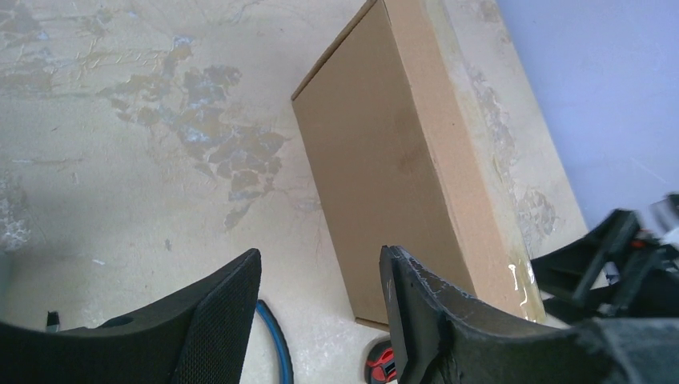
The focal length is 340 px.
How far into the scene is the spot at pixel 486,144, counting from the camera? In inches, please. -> 10 in
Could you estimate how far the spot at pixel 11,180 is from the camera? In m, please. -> 0.27 m
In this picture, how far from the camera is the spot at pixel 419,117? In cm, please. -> 23 cm
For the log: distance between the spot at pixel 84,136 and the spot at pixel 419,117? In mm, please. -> 284 mm
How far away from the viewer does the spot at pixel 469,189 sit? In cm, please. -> 24 cm
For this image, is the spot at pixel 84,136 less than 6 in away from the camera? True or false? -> false
